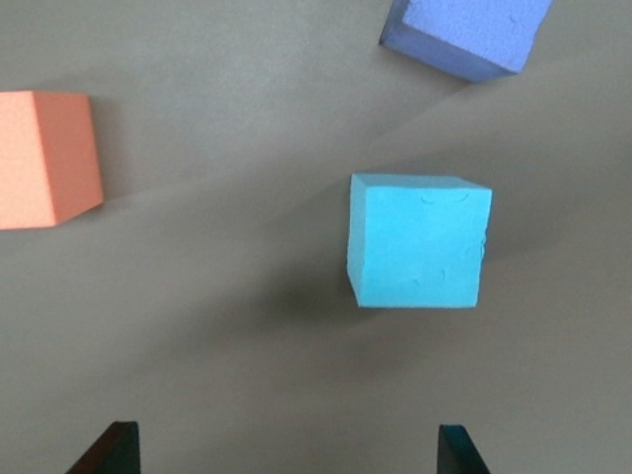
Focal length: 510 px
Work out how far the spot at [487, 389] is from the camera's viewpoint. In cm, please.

About 32.7 cm.

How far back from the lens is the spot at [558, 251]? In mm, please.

308 mm.

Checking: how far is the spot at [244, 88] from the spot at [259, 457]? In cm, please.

Around 23.2 cm, point to point.

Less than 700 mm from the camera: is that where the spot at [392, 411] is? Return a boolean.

True

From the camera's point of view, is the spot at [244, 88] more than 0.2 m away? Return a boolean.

True

